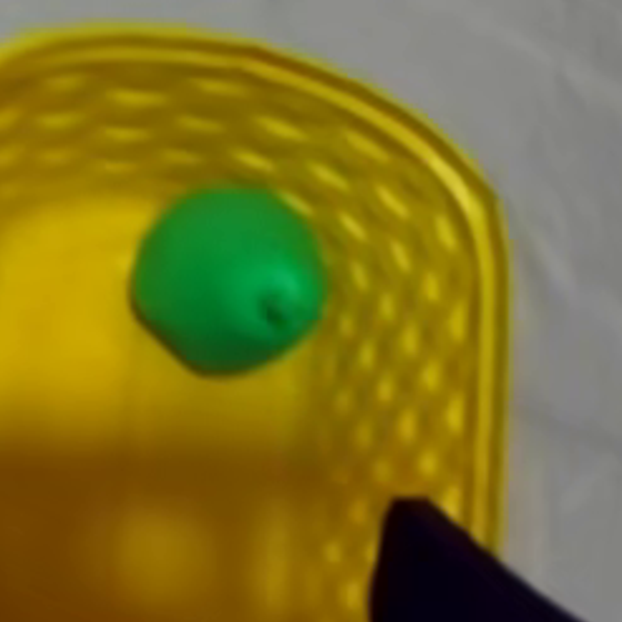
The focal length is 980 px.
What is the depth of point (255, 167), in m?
0.317
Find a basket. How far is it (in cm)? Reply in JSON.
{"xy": [449, 177], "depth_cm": 28.3}
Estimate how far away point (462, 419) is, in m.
0.276
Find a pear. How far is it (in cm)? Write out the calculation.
Position in the image: (227, 278)
Edges: (164, 346), (296, 214)
Span in the image = sqrt((296 - 164)^2 + (346 - 214)^2) = 187 px
Real span: about 6.2 cm
Distance from the camera = focal length * real span / span in the image = 980 * 6.2 / 187 = 32.5 cm
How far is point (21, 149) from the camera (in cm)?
29.2
